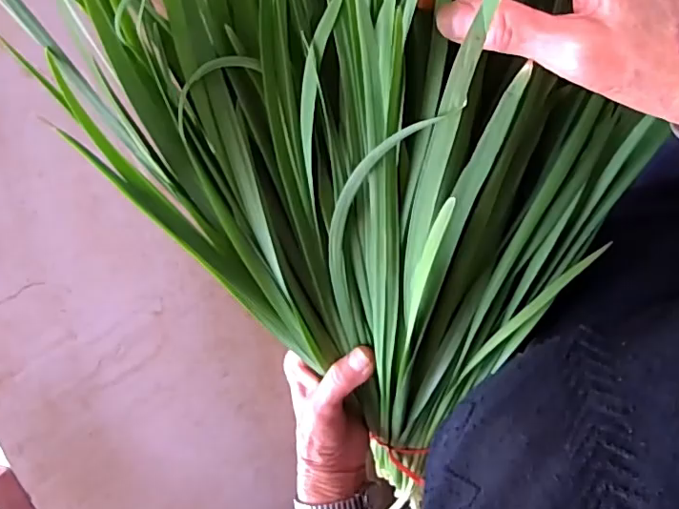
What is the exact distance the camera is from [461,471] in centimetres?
26.8

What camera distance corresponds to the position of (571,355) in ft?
0.916

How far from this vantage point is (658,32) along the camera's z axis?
0.557 ft

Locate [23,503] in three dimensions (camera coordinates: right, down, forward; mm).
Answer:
(-440, 338, 657)

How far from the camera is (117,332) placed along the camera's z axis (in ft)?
2.917

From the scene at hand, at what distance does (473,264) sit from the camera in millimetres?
317

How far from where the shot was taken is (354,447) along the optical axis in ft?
1.370

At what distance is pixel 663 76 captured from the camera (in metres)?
0.173

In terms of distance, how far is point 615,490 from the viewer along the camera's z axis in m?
0.183

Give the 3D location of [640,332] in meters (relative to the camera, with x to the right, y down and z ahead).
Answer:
(0.148, 0.042, 0.262)

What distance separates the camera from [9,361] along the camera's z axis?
0.706 m
